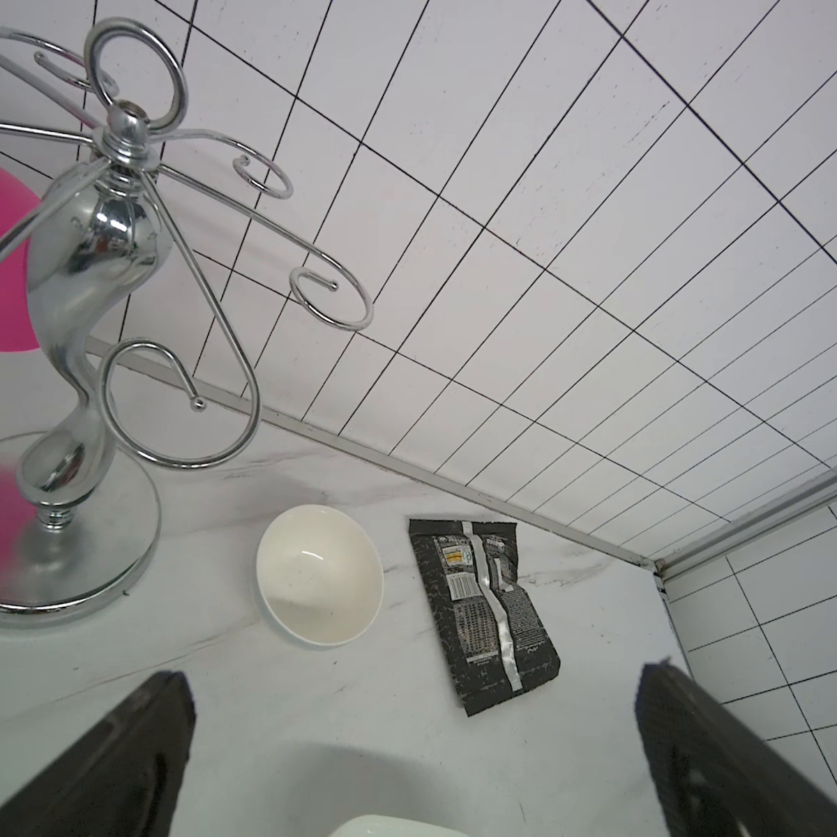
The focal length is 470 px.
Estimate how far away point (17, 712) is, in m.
0.305
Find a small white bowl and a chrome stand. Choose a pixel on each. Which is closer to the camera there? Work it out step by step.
Small white bowl: pixel (319, 568), depth ≈ 46.1 cm
Chrome stand: pixel (54, 553), depth ≈ 35.3 cm
Comparison: 35.3 < 46.1
Closer: chrome stand
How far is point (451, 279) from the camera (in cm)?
47.7
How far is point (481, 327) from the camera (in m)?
0.519
